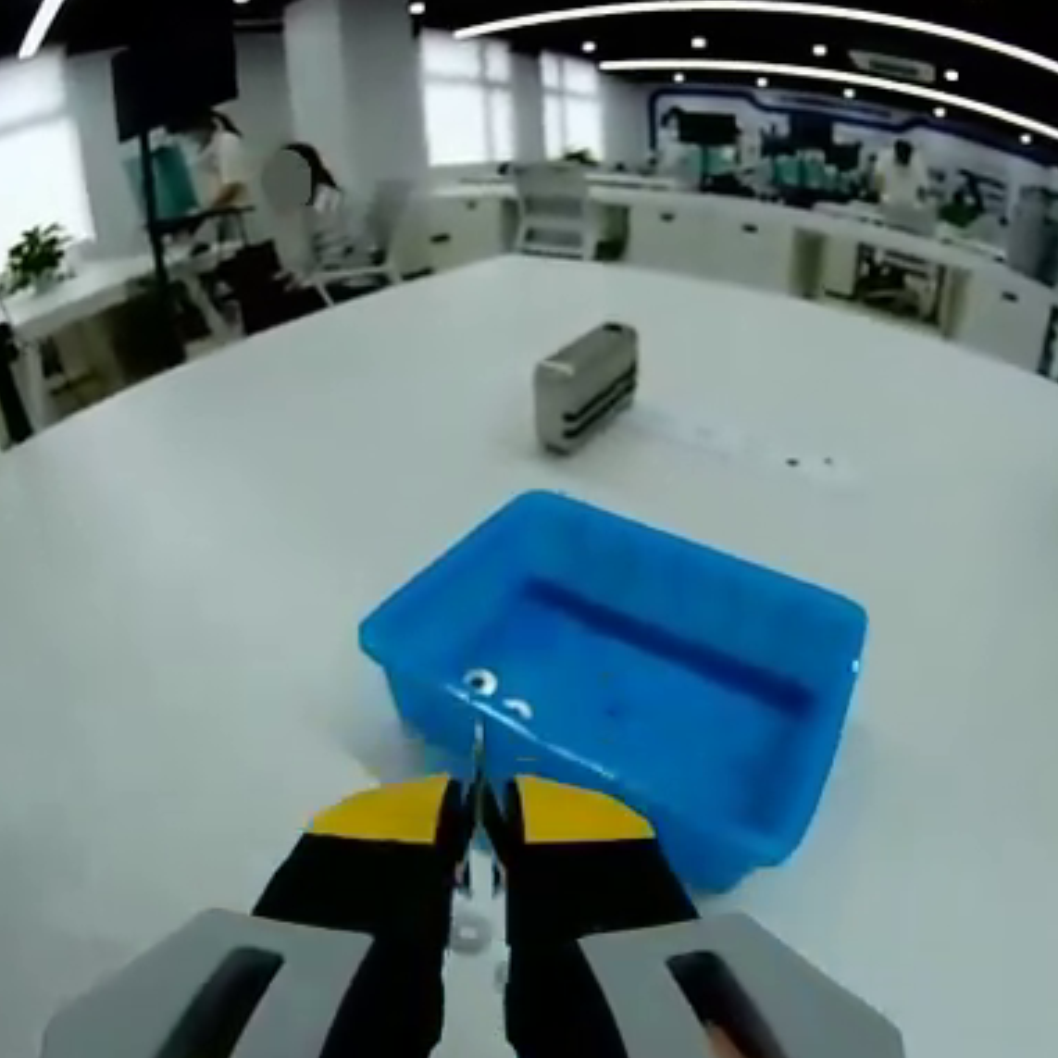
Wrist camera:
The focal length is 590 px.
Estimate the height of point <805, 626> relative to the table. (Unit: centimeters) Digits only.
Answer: 3.7
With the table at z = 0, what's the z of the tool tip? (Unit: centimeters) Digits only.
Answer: 8.6
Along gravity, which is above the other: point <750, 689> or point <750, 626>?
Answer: point <750, 626>
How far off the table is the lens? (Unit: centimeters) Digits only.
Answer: 20.7
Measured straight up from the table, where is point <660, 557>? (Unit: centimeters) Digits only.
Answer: 4.3
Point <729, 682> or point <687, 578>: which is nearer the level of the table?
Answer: point <729, 682>
